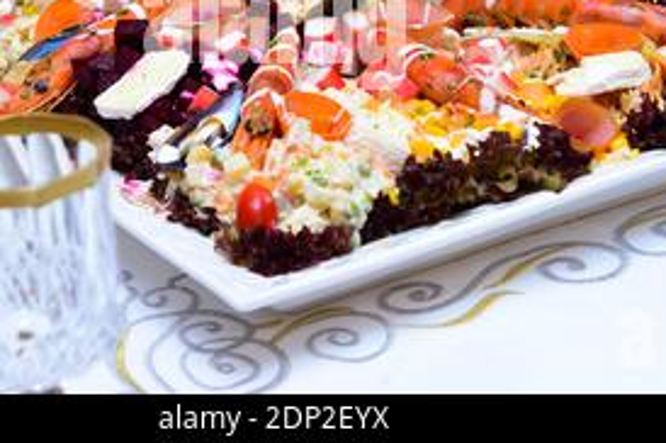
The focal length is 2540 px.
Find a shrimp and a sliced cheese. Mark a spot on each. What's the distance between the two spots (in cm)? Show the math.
Shrimp: at (560, 6), depth ≈ 132.4 cm
Sliced cheese: at (142, 83), depth ≈ 128.8 cm
Gap across the image ≈ 21.9 cm
Depth gap = 132.4 − 128.8 = 3.6 cm
Straight-line distance = √(gap across the image² + depth gap²) = √(21.9² + 3.6²) = 22.2 cm
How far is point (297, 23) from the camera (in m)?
1.347
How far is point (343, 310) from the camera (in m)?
1.160
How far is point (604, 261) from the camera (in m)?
1.182
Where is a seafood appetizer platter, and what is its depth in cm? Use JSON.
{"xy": [288, 47], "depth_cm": 130.5}
